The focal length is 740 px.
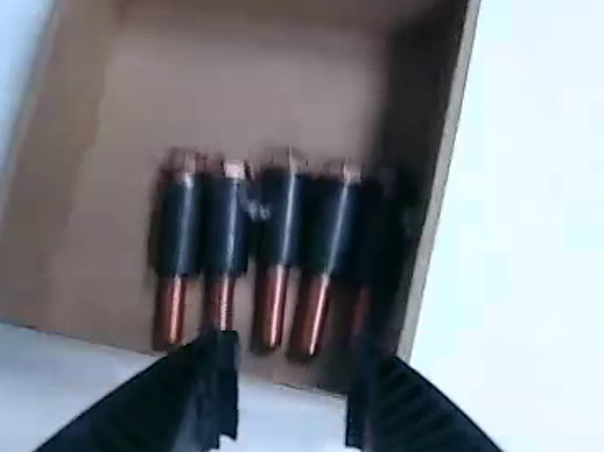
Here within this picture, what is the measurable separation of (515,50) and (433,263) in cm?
9.8

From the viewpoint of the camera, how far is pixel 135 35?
33.0 cm

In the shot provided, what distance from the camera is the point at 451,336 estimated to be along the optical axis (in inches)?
11.31

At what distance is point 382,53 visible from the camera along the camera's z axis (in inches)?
12.54

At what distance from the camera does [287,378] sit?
0.284 metres

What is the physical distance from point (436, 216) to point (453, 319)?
5.5 centimetres

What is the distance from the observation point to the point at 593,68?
1.019 feet

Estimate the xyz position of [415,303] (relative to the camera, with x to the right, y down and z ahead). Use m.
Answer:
(0.038, 0.026, 0.247)

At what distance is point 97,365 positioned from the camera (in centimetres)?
29.6

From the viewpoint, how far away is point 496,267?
0.962ft

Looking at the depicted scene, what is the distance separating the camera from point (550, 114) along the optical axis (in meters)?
0.307

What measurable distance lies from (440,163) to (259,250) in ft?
0.261

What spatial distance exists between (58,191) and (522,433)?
8.09 inches

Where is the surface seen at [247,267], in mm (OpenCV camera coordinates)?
(-21, 16, 291)

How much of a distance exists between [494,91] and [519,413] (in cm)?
13.1

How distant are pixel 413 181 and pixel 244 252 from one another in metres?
0.073

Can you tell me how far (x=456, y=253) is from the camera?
29.6 cm

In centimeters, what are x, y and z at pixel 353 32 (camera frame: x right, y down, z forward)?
(2.2, -8.2, 31.8)
